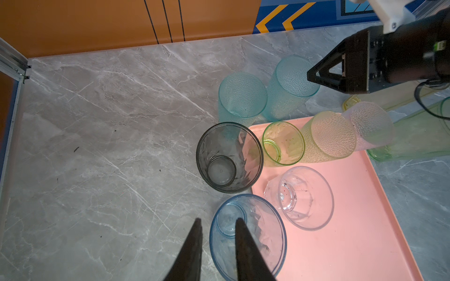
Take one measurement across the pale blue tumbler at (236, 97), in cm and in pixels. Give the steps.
True size ~ 7.6 cm
Edge pixels: (218, 94), (266, 103)
Size in pixels = sqrt((266 - 218)**2 + (103 - 94)**2) = 49 px
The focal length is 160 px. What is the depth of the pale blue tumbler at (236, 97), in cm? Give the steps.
Depth = focal length * true size / size in pixels = 160 * 7.6 / 49 = 24.8 cm
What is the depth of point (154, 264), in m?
0.267
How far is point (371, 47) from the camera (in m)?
0.170
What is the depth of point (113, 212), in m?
0.286
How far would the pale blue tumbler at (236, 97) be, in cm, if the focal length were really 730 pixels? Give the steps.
Depth = focal length * true size / size in pixels = 730 * 7.6 / 49 = 113.2 cm
